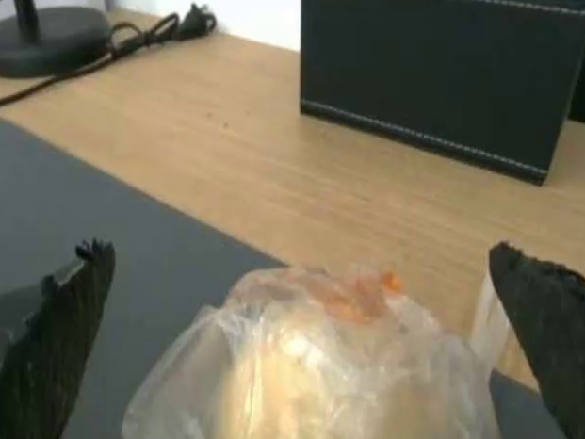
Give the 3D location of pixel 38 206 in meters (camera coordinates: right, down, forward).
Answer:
(-0.171, -0.006, 0.297)

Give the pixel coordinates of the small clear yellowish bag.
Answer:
[313,420]

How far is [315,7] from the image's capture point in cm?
37.7

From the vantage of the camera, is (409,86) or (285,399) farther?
(409,86)

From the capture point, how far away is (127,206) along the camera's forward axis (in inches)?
11.66

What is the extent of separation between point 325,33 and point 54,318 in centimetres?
32.5

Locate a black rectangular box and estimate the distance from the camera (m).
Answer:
(453,51), 0.334 m

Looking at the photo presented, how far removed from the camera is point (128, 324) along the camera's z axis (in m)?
0.225

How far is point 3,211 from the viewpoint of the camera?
29.4 centimetres

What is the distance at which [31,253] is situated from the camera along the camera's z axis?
0.262 meters

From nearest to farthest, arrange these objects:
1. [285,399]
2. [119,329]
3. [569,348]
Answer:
[569,348] → [285,399] → [119,329]

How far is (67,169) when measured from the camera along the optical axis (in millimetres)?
332

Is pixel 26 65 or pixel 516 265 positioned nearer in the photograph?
pixel 516 265

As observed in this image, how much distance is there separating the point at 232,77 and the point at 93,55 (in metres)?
0.176

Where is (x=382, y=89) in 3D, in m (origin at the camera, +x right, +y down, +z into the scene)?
(0.071, -0.077, 0.373)

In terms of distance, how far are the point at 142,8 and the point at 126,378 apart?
57.8 cm

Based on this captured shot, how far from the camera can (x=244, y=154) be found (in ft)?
1.136

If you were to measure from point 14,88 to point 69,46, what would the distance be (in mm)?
67

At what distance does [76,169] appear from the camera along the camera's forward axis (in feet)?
1.089
